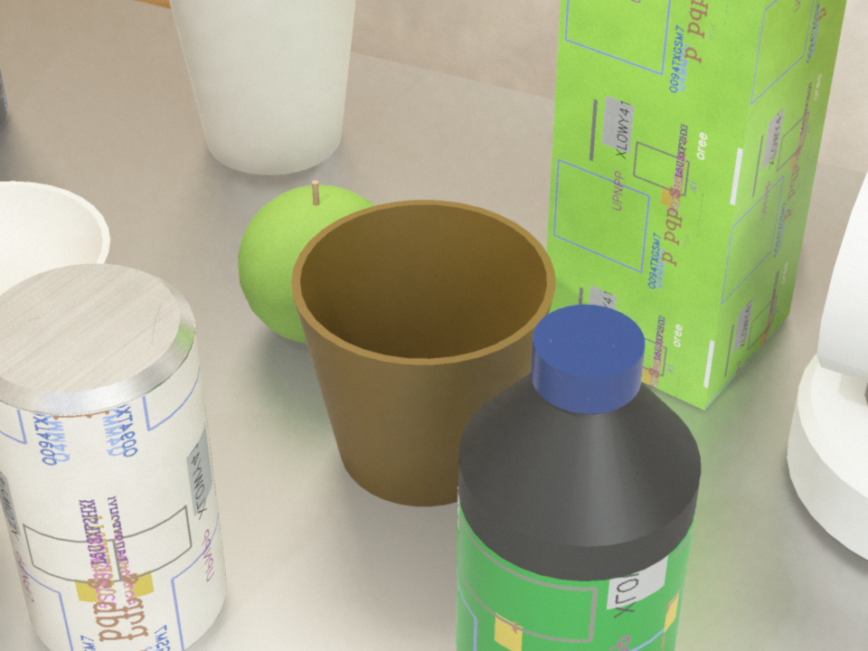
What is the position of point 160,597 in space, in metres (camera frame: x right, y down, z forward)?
(-0.085, 0.085, 0.509)

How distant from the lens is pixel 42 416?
0.453 meters

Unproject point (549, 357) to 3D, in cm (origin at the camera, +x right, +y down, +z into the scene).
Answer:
(3.0, 0.8, 43.2)

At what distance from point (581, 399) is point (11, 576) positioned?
23.5 cm

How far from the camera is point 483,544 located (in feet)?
1.506

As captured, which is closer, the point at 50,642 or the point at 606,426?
the point at 606,426

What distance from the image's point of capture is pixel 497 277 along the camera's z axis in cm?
59.3

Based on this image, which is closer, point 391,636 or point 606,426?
point 606,426

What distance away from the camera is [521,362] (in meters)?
0.547

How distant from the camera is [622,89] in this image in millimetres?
564

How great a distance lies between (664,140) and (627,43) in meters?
0.037

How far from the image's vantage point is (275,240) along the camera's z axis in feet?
2.029

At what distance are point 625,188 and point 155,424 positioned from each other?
0.206 metres

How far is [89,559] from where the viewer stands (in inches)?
19.30

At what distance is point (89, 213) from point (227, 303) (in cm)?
7.1

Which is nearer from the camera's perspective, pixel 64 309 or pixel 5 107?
pixel 64 309

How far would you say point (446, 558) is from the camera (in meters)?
0.567
